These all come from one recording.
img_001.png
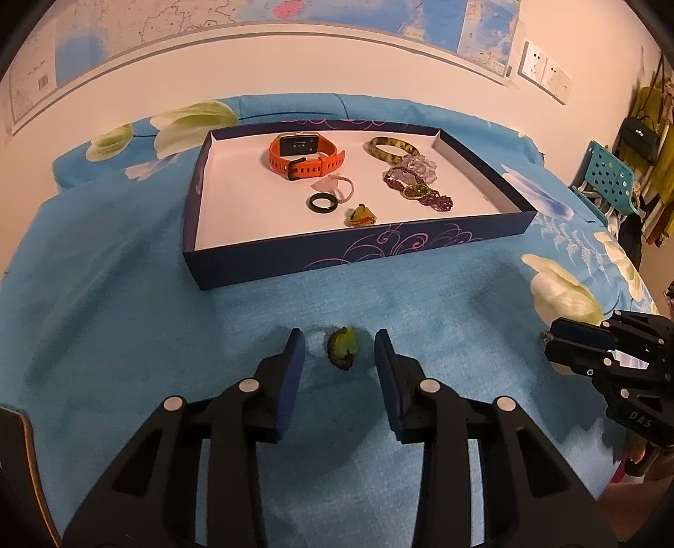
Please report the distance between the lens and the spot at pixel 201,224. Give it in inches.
6.7 in

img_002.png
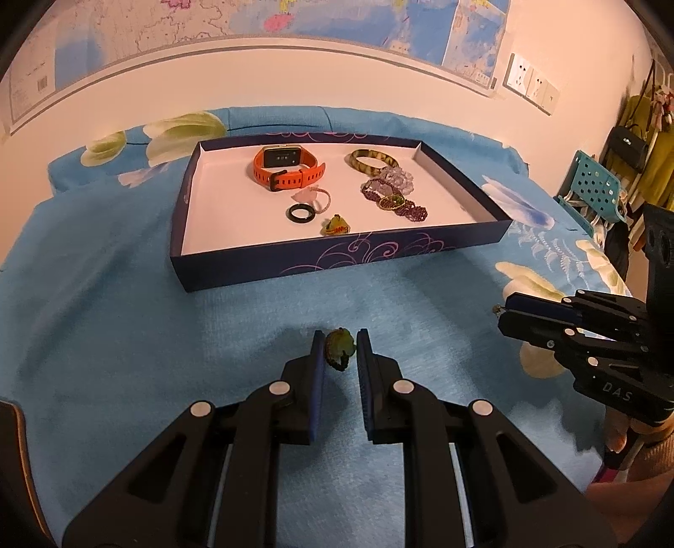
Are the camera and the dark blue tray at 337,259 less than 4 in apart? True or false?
false

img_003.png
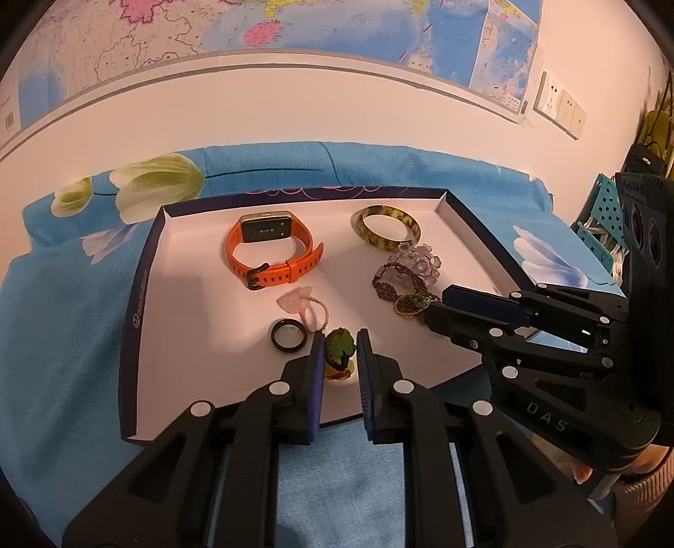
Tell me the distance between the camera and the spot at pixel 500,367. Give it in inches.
3.6 in

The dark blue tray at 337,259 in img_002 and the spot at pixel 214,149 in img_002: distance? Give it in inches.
8.0 in

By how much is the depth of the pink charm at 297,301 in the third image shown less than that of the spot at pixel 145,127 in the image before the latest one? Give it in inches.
2.9 in

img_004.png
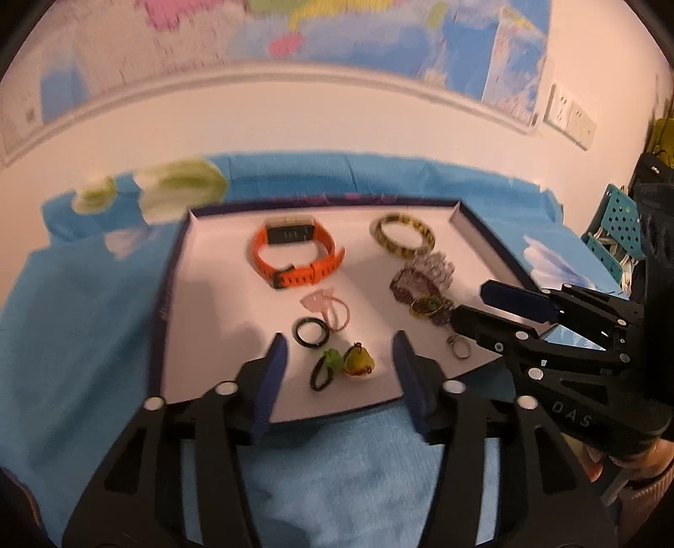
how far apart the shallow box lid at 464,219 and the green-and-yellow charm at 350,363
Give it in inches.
8.9 in

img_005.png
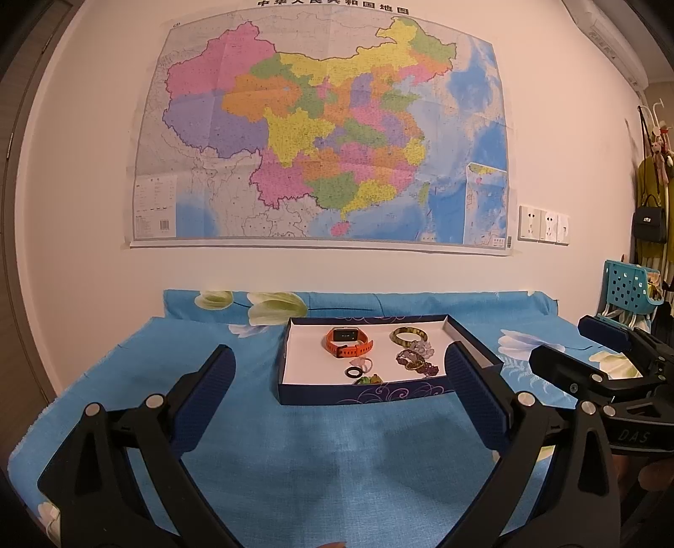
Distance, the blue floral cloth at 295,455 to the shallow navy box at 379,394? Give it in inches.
4.8 in

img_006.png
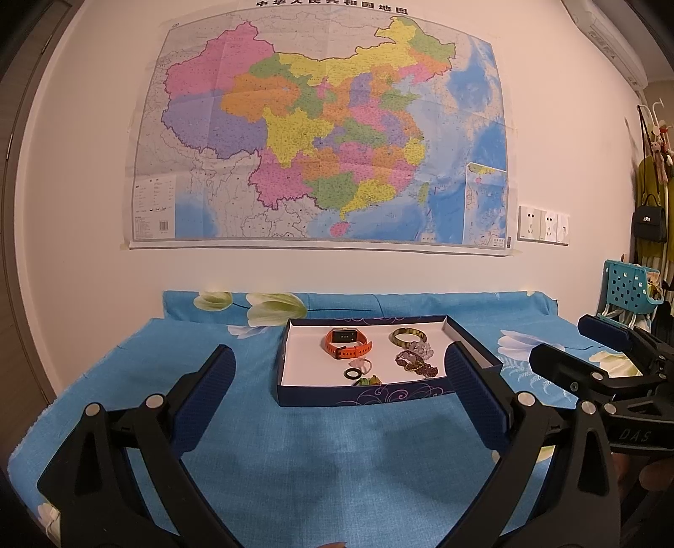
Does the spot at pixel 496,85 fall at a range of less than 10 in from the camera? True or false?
false

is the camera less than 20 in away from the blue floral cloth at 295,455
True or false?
true

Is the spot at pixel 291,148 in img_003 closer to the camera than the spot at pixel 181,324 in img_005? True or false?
true

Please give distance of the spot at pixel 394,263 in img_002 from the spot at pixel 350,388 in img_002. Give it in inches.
4.0 in

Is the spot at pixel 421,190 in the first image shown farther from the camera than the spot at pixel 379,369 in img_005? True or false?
false

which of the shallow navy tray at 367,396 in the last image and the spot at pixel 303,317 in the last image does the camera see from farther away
the spot at pixel 303,317 in the last image

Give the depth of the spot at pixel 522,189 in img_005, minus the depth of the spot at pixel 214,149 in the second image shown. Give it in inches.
10.9 in

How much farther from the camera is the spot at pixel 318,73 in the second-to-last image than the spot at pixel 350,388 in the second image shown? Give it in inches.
11.9 in

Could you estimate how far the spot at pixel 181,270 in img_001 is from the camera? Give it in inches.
5.7 in

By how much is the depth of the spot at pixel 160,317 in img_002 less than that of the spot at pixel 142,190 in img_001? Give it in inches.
2.5 in

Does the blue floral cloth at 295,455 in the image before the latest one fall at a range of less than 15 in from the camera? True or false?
true

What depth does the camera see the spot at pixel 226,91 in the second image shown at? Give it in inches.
10.6 in

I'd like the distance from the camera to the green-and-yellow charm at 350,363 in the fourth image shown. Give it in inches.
5.8 in

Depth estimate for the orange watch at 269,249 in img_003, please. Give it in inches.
8.0 in

